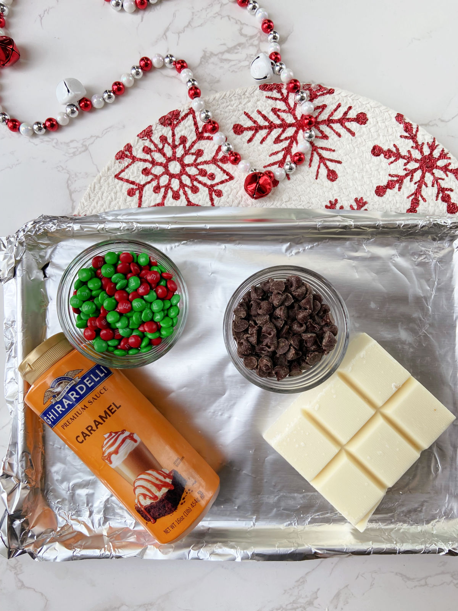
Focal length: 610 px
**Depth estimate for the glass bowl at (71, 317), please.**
19.6 inches or so.

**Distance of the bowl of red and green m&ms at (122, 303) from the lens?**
About 18.9 inches from the camera.

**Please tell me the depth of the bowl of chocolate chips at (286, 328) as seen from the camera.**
Estimated at 18.6 inches.

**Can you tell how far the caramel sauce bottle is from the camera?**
The depth is 19.0 inches.

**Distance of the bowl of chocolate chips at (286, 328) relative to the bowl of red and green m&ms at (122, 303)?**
About 5.1 inches.

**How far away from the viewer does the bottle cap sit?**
It's roughly 18.8 inches from the lens.

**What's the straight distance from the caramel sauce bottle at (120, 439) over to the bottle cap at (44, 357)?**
About 3.5 inches.

